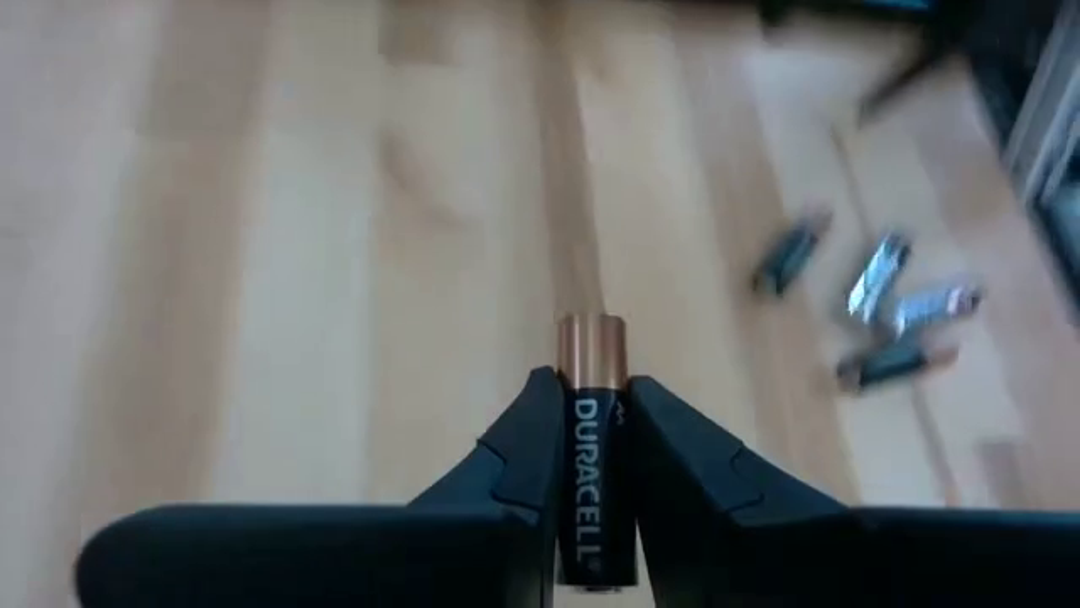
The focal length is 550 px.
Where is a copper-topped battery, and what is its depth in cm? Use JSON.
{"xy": [591, 331], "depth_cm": 9.7}
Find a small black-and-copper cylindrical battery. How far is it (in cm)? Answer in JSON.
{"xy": [598, 534], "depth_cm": 8.3}
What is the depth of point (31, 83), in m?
0.180
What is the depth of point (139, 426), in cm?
15.2
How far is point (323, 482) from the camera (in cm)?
15.6
